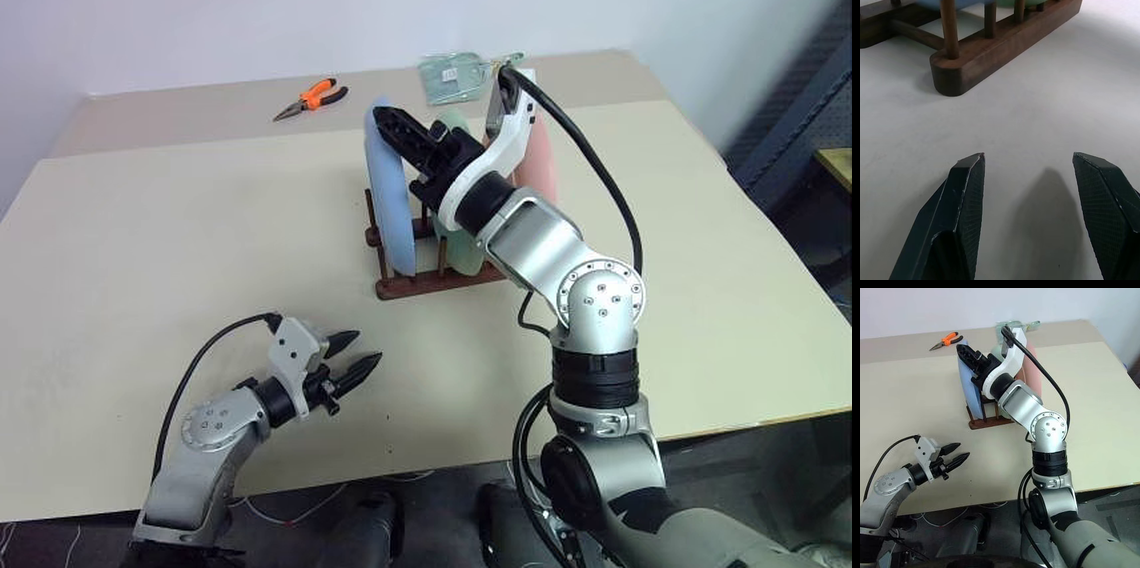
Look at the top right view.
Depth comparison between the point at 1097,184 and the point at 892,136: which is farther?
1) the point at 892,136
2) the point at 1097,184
1) the point at 892,136
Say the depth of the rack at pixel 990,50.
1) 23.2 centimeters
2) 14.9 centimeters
2) 14.9 centimeters
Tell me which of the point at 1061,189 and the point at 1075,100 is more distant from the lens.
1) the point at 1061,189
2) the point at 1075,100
2) the point at 1075,100
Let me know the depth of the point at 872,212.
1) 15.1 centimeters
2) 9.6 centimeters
2) 9.6 centimeters
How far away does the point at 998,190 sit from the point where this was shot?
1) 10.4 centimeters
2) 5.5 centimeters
1) 10.4 centimeters
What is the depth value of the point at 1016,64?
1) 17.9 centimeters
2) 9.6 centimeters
1) 17.9 centimeters
